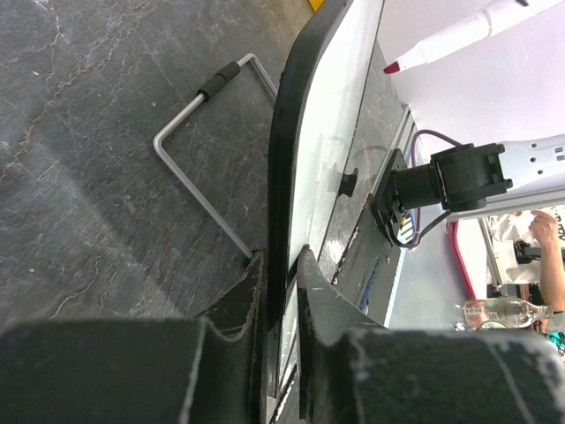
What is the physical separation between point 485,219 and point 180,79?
141.1 centimetres

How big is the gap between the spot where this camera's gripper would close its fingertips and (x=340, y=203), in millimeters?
260

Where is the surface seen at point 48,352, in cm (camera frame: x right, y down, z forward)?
(-2.2, 1.3, 3.2)

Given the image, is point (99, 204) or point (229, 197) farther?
point (229, 197)

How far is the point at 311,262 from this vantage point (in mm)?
137

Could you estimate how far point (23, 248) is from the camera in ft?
0.478

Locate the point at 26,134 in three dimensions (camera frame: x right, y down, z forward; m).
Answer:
(-0.118, -0.035, 0.154)

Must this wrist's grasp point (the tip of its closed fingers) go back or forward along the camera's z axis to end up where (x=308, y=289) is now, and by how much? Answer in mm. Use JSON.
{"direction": "back", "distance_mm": 44}

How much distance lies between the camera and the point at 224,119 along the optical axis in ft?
0.865

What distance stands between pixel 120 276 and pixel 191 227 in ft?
0.178

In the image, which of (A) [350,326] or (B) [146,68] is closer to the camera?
(A) [350,326]

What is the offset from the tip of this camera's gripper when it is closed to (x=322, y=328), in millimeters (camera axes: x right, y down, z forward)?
(10, 6, -73)

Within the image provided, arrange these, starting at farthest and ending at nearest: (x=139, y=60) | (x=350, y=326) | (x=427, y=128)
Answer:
1. (x=427, y=128)
2. (x=139, y=60)
3. (x=350, y=326)

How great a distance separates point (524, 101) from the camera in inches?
26.49

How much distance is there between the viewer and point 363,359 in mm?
40

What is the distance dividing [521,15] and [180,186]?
0.608ft

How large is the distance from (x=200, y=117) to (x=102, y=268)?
0.404 feet

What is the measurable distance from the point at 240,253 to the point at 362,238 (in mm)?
218

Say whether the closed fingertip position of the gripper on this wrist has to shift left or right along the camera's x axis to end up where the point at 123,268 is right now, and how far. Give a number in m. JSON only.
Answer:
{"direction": "left", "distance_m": 0.083}

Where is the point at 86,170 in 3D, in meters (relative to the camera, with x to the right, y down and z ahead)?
(-0.101, -0.021, 0.173)

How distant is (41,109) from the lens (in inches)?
6.35

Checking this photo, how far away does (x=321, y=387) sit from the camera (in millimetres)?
62

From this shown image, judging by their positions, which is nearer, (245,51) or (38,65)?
(38,65)

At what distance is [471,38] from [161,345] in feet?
0.422

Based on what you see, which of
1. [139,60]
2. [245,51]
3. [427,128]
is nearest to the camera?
[139,60]

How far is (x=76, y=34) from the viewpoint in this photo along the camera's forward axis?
182 mm

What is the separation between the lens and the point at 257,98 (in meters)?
0.304
